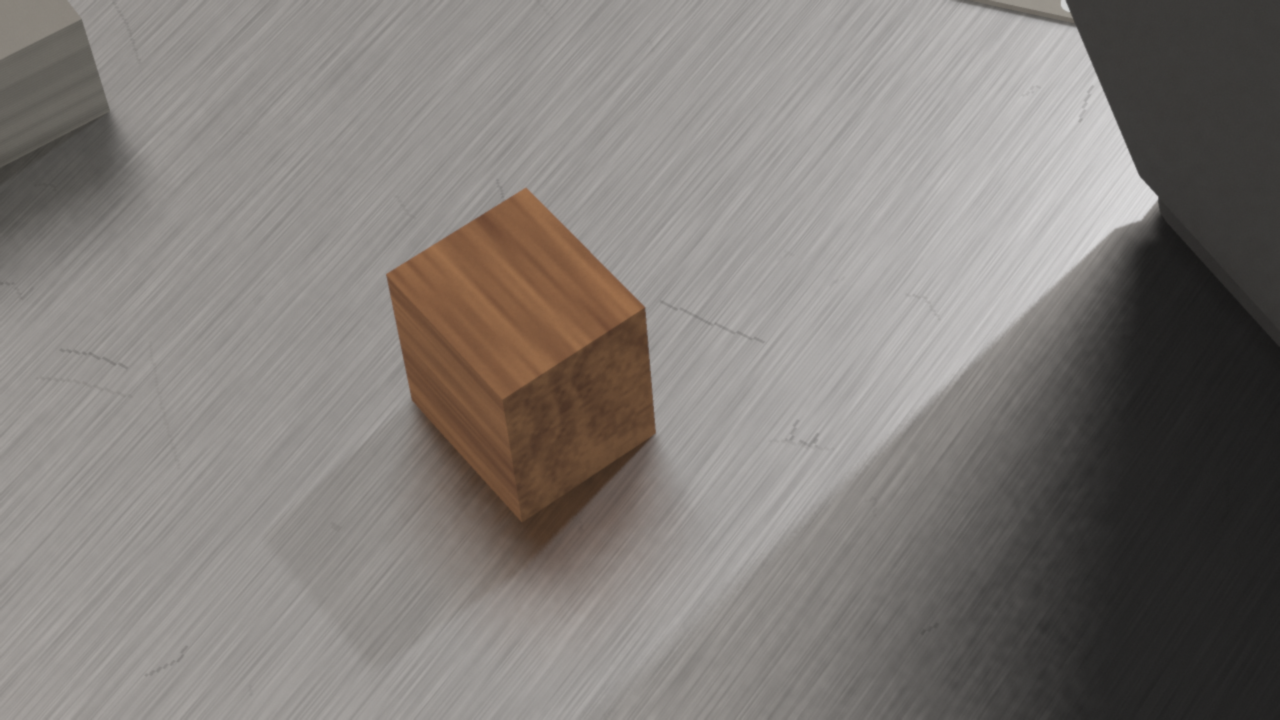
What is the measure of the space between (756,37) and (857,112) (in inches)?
1.21

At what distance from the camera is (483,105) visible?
609 mm

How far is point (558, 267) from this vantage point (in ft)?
1.74

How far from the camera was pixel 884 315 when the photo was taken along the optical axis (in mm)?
570

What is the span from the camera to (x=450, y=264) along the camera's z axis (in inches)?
20.92

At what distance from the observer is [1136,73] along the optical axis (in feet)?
1.65

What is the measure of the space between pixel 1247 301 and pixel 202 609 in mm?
212

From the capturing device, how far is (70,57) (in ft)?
1.95

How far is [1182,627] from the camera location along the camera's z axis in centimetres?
52.5

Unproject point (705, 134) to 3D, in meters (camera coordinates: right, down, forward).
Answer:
(0.014, -0.048, 0.601)

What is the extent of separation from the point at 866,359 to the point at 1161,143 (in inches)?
2.94

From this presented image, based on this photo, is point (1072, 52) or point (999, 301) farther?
point (1072, 52)

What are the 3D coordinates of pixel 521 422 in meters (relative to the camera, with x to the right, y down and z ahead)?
(-0.022, 0.011, 0.522)

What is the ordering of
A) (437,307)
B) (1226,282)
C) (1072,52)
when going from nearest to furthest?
(437,307) → (1226,282) → (1072,52)

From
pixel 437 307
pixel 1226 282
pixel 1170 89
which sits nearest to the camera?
pixel 1170 89

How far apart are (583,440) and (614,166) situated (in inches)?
3.14

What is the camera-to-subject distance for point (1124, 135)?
1.834 ft

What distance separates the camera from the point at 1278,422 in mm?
550

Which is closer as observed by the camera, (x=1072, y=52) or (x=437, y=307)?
(x=437, y=307)

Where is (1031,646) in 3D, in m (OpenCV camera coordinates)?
(0.072, 0.053, 0.524)

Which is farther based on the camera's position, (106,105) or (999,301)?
(106,105)

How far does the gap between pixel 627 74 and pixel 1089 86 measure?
0.323 ft

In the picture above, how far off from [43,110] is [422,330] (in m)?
0.12
